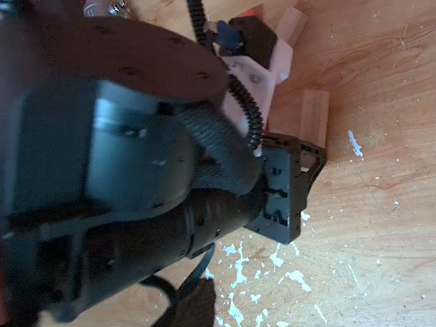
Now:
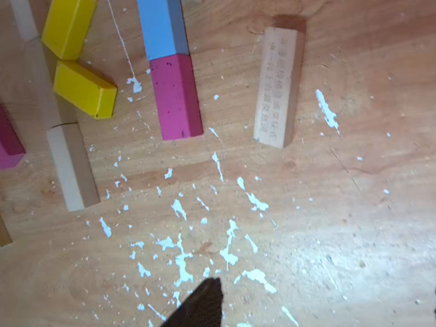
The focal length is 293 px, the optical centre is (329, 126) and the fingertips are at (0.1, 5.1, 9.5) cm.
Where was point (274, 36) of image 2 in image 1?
[309, 95]
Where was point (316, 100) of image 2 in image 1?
[348, 137]
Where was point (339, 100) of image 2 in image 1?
[363, 137]
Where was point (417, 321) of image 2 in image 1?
[423, 316]
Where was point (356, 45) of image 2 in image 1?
[375, 100]
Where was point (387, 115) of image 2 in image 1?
[396, 146]
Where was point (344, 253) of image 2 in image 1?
[365, 254]
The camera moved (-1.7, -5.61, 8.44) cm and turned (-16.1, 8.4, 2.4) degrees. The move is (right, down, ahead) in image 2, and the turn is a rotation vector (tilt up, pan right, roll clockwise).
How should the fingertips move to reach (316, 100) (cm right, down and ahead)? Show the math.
Match in image 1: (348, 137)
Lens distortion: small
Without the rotation = (348, 137) rotated by (16.1, -8.4, -2.4) degrees = (303, 53)
Shift in y = 53 - 100 = -47 px
Pixels from centre = 53 - 126 = -73 px
Depth = (focal length * move down - pixels from centre * move ahead) / shift = (293 * (-5.61) - (-73) * 8.44) / (-47) = (-1643.73 - (-616.12)) / (-47) = -1027.61 / (-47) = 21.9 cm
Right of the camera = (x - centre x) * depth / focal length = (316 - 329) * 21.9 / 293 = -1.0 cm
Down from the camera = (y - centre y) * depth / focal length = (100 - 126) * 21.9 / 293 = -1.9 cm
Offset = (right, down, depth) - fingertips = (-1.0, -1.9, 21.9) - (0.1, 5.1, 9.5) = (-1.1, -7.0, 12.4) cm
Between the fingers? no
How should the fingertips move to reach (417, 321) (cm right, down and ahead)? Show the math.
Match in image 1: (423, 316)
Lens distortion: small
Without the rotation = (423, 316) rotated by (16.1, -8.4, -2.4) degrees = (374, 208)
Shift in y = 208 - 321 = -113 px
Pixels from centre = 208 - 126 = 82 px
Depth = (focal length * move down - pixels from centre * move ahead) / shift = (293 * (-5.61) - 82 * 8.44) / (-113) = (-1643.73 - 692.08) / (-113) = -2335.81 / (-113) = 20.7 cm
Right of the camera ~ 6.2 cm
Down from the camera ~ 13.0 cm
Offset = (right, down, depth) - fingertips = (6.2, 13.0, 20.7) - (0.1, 5.1, 9.5) = (6.1, 7.9, 11.2) cm
Between the fingers? no
